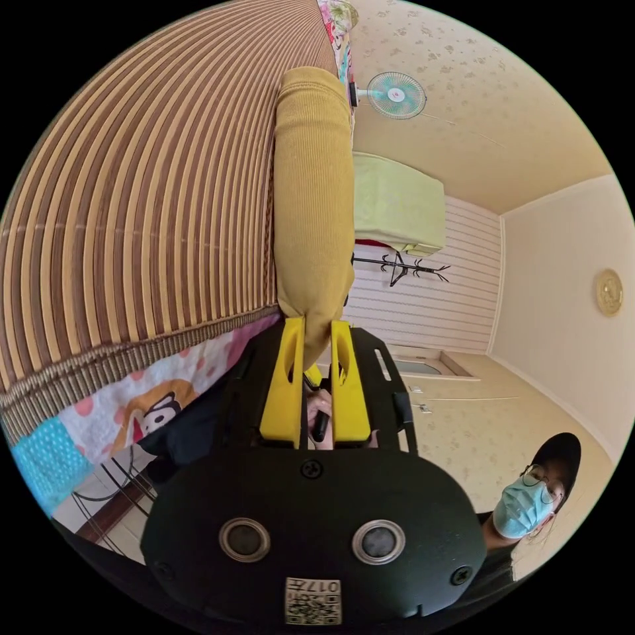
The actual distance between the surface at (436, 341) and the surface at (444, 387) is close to 4.3 ft.
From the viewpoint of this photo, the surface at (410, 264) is 7.3 ft away.
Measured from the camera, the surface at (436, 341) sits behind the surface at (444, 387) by 3.6 ft.
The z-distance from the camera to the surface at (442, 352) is 8.2 ft.
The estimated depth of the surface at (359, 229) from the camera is 6.3 ft.
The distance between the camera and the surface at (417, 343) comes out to 8.5 ft.
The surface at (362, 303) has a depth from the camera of 8.4 ft.
